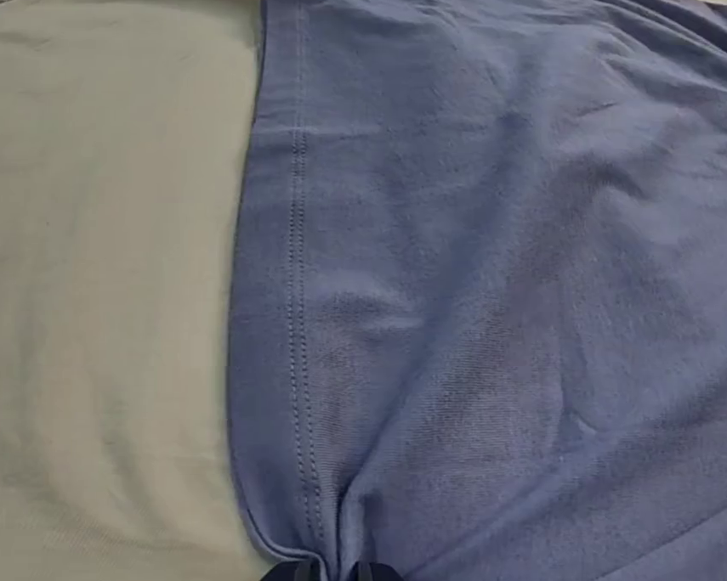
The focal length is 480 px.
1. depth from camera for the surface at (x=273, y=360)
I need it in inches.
4.8
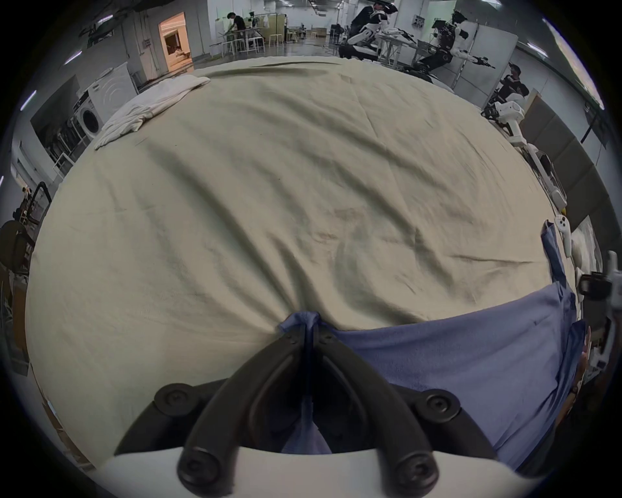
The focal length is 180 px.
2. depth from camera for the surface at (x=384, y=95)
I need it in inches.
9.0
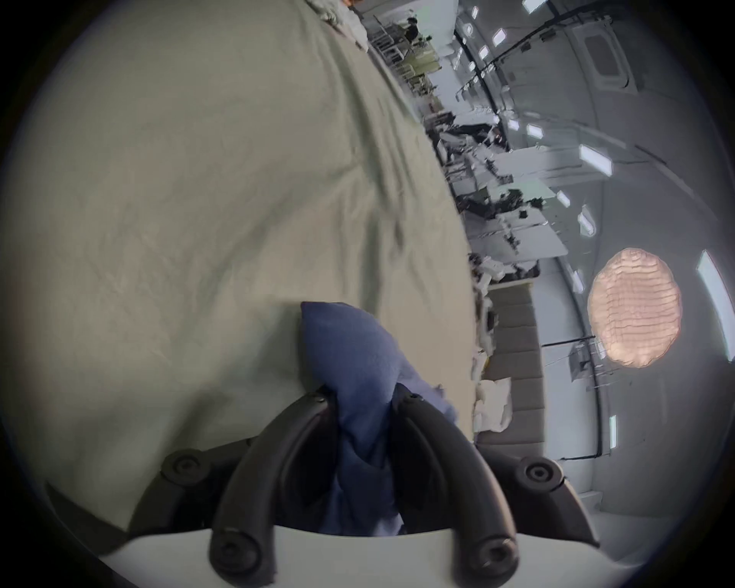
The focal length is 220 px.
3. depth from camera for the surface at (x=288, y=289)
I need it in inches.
4.3
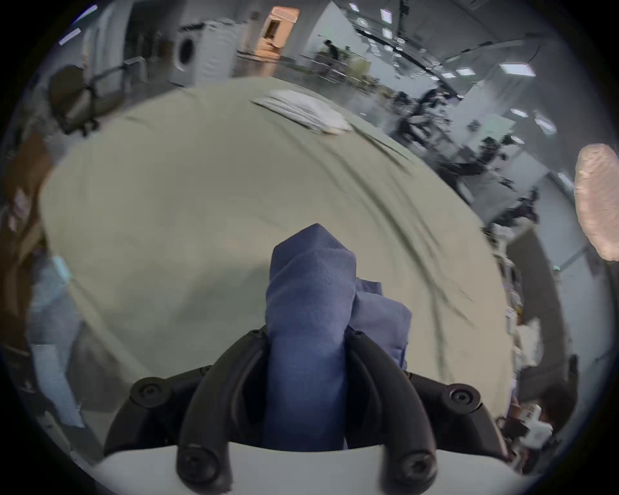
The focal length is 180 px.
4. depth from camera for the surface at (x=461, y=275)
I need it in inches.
15.1
